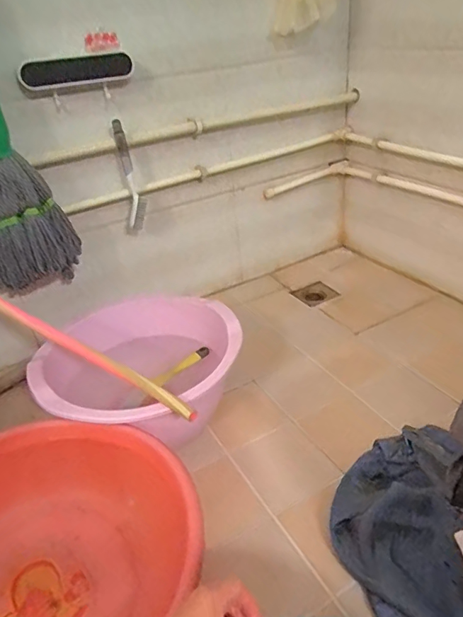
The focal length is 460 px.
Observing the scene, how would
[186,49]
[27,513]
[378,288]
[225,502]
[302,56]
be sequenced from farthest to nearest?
[378,288] > [302,56] > [186,49] > [225,502] > [27,513]

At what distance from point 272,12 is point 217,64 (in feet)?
0.593

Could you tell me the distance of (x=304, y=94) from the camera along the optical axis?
4.018 feet

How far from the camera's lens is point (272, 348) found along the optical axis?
114.3 cm

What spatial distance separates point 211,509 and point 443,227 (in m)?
0.893

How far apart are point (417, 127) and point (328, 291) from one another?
48.7cm

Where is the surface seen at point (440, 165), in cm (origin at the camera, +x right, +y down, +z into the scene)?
(51.4, -35.0, 114.1)

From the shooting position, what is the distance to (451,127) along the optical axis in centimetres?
110.5

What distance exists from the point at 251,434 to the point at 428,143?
0.852 m

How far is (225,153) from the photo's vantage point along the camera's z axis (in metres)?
1.196

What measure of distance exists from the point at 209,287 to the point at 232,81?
22.16 inches

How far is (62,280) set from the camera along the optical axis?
111.4cm

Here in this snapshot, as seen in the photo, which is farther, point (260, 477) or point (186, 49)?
point (186, 49)

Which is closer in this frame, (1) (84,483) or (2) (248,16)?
(1) (84,483)

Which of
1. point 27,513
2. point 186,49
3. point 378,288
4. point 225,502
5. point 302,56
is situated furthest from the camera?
point 378,288

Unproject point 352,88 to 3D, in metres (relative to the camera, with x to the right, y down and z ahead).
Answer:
(0.344, -0.622, 1.316)

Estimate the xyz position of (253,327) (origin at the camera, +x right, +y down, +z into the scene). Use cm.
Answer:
(5.8, 4.9, 121.0)

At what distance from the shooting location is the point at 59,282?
1.126 metres

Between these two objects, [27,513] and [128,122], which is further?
[128,122]

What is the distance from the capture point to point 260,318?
48.34 inches

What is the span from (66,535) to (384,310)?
93.4 cm

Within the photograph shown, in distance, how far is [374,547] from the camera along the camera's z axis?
0.650 metres

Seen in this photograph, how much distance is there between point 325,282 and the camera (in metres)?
1.397
